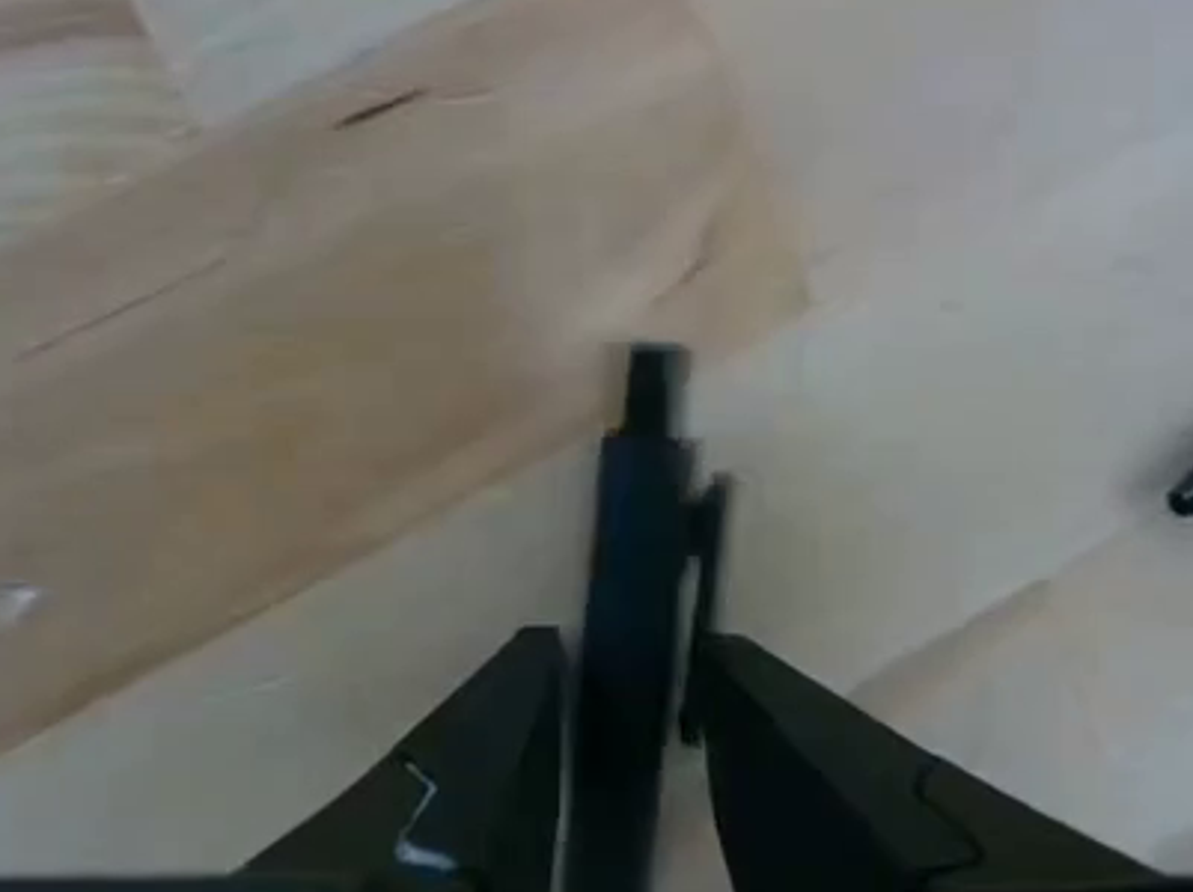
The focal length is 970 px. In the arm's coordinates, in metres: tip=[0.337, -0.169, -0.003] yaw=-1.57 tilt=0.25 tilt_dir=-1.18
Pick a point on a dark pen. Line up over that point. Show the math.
Dark pen: at (620, 661)
Spot straight below the gripper: (632, 675)
Error right in the image: about -0.004 m
Error up in the image: about 0.006 m
Image right, in the arm's axes = (cos(yaw), sin(yaw)) = (cos(-1.57), sin(-1.57)) = (0.001, -1.000)
Image up, in the arm's axes = (-sin(yaw), cos(yaw)) = (1.000, 0.001)
Move = error right * image right + error up * image up = -0.004 * (0.001, -1.000) + 0.006 * (1.000, 0.001) = (0.006, 0.004) m
New position = tip + move = (0.337, -0.169) + (0.006, 0.004) = (0.343, -0.165) m
Length of the move = sqrt(0.006^2 + 0.004^2) = 0.007 m
Lined up before moving (within 0.02 m)? 0.007 < 0.02, so yes
